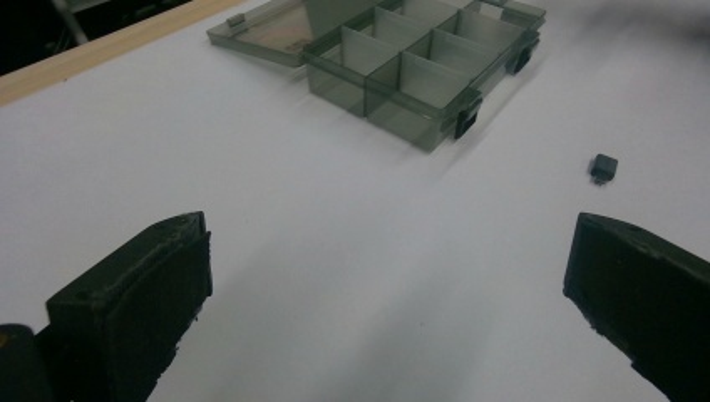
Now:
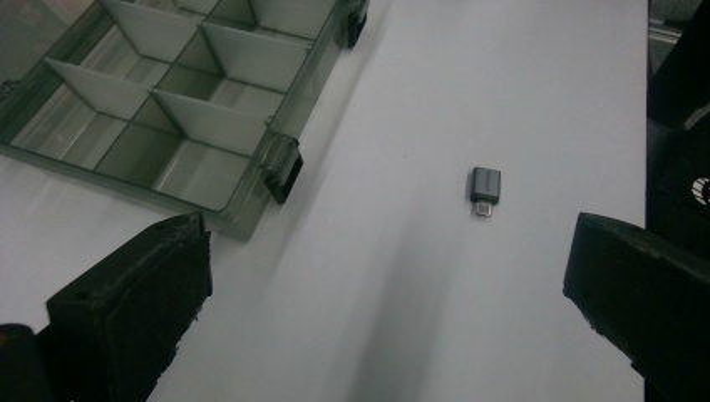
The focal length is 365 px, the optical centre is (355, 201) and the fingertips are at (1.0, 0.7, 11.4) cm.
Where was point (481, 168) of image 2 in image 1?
[603, 155]
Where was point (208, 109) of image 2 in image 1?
[433, 67]
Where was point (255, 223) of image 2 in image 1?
[436, 145]
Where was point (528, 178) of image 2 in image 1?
[639, 171]
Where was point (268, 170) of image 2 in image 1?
[462, 107]
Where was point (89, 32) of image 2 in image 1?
[373, 15]
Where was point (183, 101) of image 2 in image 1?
[418, 60]
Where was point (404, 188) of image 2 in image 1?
[541, 155]
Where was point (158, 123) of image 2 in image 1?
[387, 77]
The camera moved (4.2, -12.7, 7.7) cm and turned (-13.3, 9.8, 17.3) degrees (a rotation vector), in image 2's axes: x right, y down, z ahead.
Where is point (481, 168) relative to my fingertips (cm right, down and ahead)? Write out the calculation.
In image 1: (603, 155)
Lens distortion: small
Corrected for the turn = (603, 155) rotated by (13.3, -9.8, -17.3) degrees = (500, 11)
Parallax in y = 11 − 168 = -157 px
Pixels from centre = 11 − 201 = -190 px
Depth = (focal length × move down − pixels from centre × move ahead) / parallax = (365 × (-12.7) − (-190) × 7.7) / (-157) = (-4635.5 − (-1463)) / (-157) = -3172.5 / (-157) = 20.2 cm
Right of the camera = (x − centre x) × depth / focal length = (481 − 355) × 20.2 / 365 = 7.0 cm
Down from the camera = (y − centre y) × depth / focal length = (168 − 201) × 20.2 / 365 = -1.8 cm
Offset = (right, down, depth) − fingertips = (7.0, -1.8, 20.2) − (1.0, 0.7, 11.4) = (6.0, -2.5, 8.8) cm
Between the fingers? no
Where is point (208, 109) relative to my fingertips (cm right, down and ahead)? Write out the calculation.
In image 1: (433, 67)
Lens distortion: small
Corrected for the turn = (433, 67) rotated by (13.3, -9.8, -17.3) degrees = (314, -47)
Parallax in y = -47 − 109 = -156 px
Pixels from centre = -47 − 201 = -248 px
Depth = (focal length × move down − pixels from centre × move ahead) / parallax = (365 × (-12.7) − (-248) × 7.7) / (-156) = (-4635.5 − (-1909.6)) / (-156) = -2725.9 / (-156) = 17.5 cm
Right of the camera = (x − centre x) × depth / focal length = (208 − 355) × 17.5 / 365 = -7.0 cm
Down from the camera = (y − centre y) × depth / focal length = (109 − 201) × 17.5 / 365 = -4.4 cm
Offset = (right, down, depth) − fingertips = (-7.0, -4.4, 17.5) − (1.0, 0.7, 11.4) = (-8.0, -5.1, 6.1) cm
Between the fingers? no
